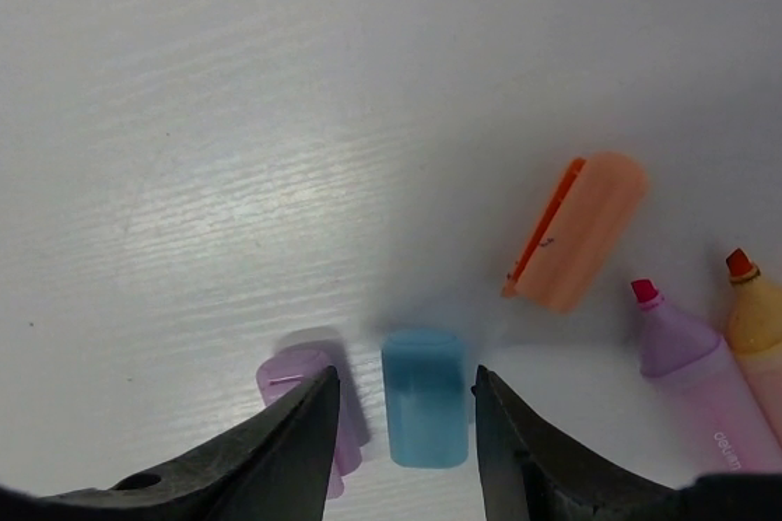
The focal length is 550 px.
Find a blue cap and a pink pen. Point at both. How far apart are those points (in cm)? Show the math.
Blue cap: pixel (423, 359), depth: about 15.0 cm
Pink pen: pixel (687, 362), depth: about 14.7 cm
Difference in the image plane: about 7.1 cm
Depth difference = 15.0 - 14.7 = 0.3 cm
Straight-line distance = sqrt(difference in the image plane^2 + depth difference^2) = sqrt(7.1^2 + 0.3^2) = 7.1 cm
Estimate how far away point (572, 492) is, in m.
0.07
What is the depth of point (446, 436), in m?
0.16
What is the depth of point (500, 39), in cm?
13.4
